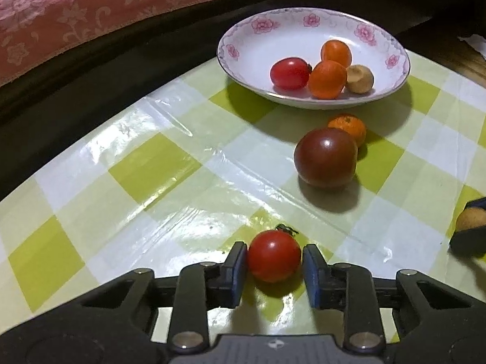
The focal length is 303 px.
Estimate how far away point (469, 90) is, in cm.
27.5
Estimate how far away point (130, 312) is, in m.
0.065
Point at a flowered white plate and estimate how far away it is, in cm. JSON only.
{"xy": [314, 20], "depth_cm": 31.9}
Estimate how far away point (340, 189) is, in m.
0.204
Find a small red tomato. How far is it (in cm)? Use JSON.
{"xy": [274, 255], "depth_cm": 14.2}
